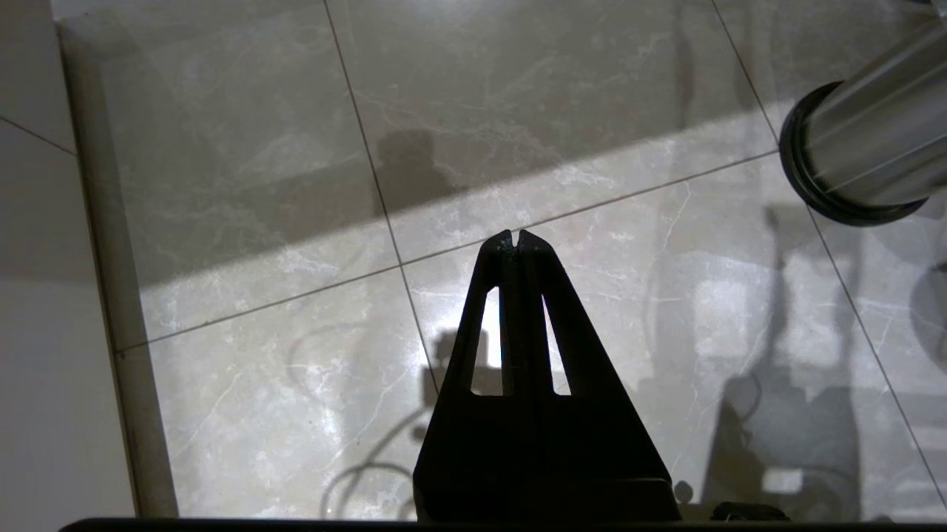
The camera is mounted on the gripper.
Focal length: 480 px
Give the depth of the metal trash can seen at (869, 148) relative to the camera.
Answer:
Roughly 0.604 meters
